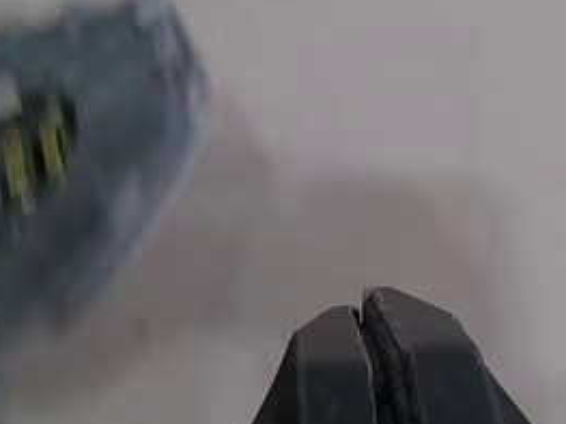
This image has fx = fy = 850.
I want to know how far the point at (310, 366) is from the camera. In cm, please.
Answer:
Estimated at 7.5 centimetres.
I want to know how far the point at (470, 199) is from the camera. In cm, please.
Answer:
Estimated at 19.2 centimetres.
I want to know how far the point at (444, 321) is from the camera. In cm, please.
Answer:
Estimated at 8.4 centimetres.
